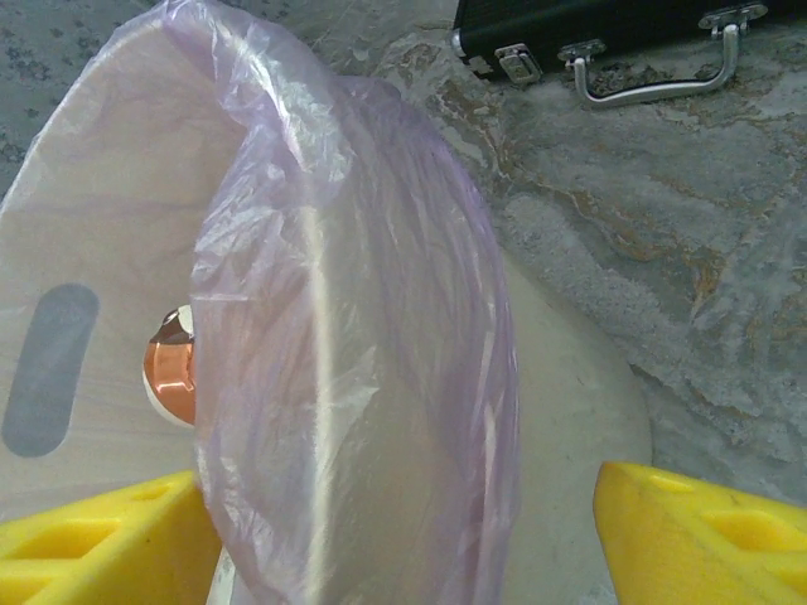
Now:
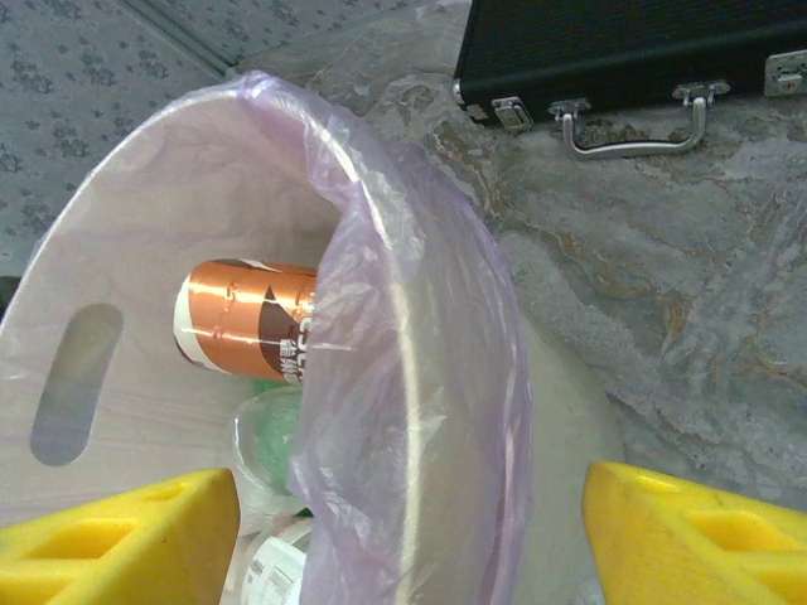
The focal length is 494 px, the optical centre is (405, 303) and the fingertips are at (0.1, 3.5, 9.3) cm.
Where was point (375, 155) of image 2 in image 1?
[298, 66]
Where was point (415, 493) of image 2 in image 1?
[331, 495]
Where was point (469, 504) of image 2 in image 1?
[423, 506]
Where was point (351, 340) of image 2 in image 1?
[247, 287]
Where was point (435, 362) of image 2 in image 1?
[365, 312]
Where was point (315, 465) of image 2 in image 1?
[217, 454]
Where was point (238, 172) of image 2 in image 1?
[199, 130]
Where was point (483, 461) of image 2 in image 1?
[446, 448]
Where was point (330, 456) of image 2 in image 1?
[234, 443]
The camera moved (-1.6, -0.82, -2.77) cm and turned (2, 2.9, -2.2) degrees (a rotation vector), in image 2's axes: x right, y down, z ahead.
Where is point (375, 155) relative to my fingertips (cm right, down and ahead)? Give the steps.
Same point in image 1: (298, 66)
Lens distortion: small
With the camera's turn undone = (298, 66) rotated by (-2, -2.9, 2.2) degrees = (282, 80)
Disparity in x = 282 - 375 = -93 px
Pixels from centre = 282 - 405 = -123 px
Depth = (focal length × move right - pixels from centre × move ahead) / disparity = (494 × (-1.6) - (-123) × (-2.77)) / (-93) = (-790.4 - 340.71) / (-93) = -1131.11 / (-93) = 12.2 cm
Right of the camera = (x - centre x) × depth / focal length = (375 - 405) × 12.2 / 494 = -0.7 cm
Down from the camera = (y - centre y) × depth / focal length = (155 - 303) × 12.2 / 494 = -3.7 cm
From the fingertips = (right, down, depth) - fingertips = (-0.7, -3.7, 12.2) - (0.1, 3.5, 9.3) = (-0.8, -7.2, 2.9) cm
If I closed now, would that point be between the fingertips? no
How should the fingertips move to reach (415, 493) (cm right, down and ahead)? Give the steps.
Same point in image 1: (331, 495)
Lens distortion: small
With the camera's turn undone = (331, 495) rotated by (-2, -2.9, 2.2) degrees = (296, 513)
Disparity in x = 296 - 415 = -119 px
Pixels from centre = 296 - 405 = -109 px
Depth = (focal length × move right - pixels from centre × move ahead) / disparity = (494 × (-1.6) - (-109) × (-2.77)) / (-119) = (-790.4 - 301.93) / (-119) = -1092.33 / (-119) = 9.2 cm
Right of the camera = (x - centre x) × depth / focal length = (415 - 405) × 9.2 / 494 = 0.2 cm
Down from the camera = (y - centre y) × depth / focal length = (493 - 303) × 9.2 / 494 = 3.5 cm
From the fingertips = (right, down, depth) - fingertips = (0.2, 3.5, 9.2) - (0.1, 3.5, 9.3) = (0.1, 0.0, -0.1) cm
If I closed now, would that point be between the fingertips? yes
